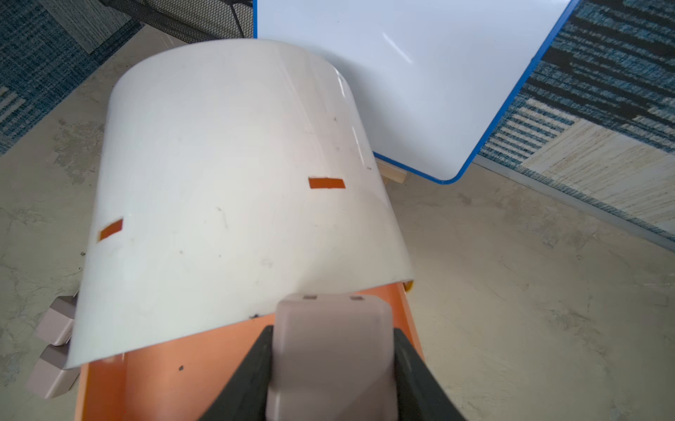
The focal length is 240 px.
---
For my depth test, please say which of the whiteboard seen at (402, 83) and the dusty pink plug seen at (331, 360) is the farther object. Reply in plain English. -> Probably the whiteboard.
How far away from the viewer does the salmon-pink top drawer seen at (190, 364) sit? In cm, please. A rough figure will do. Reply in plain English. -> 16cm.
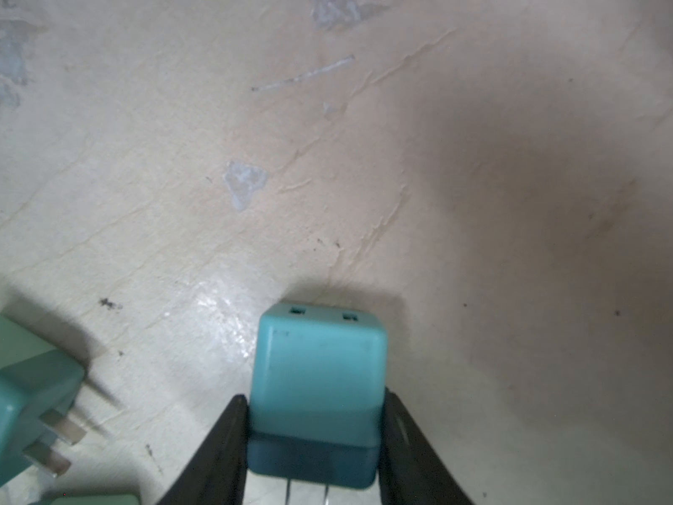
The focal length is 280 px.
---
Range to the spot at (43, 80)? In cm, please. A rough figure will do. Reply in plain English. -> I'd estimate 11cm.
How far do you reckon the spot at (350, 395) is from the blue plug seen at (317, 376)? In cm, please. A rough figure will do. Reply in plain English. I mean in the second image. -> About 1cm, straight-line.
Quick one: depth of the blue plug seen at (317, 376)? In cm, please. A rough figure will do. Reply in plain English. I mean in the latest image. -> Around 8cm.
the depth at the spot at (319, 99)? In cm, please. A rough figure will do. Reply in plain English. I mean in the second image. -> The camera is 11cm from the spot at (319, 99).
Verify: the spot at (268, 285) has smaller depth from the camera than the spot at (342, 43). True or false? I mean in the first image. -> True
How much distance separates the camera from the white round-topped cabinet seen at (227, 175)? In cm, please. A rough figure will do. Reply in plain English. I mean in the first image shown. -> 13cm from the camera.
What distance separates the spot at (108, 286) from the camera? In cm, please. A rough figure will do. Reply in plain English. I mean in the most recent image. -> That's 11cm.
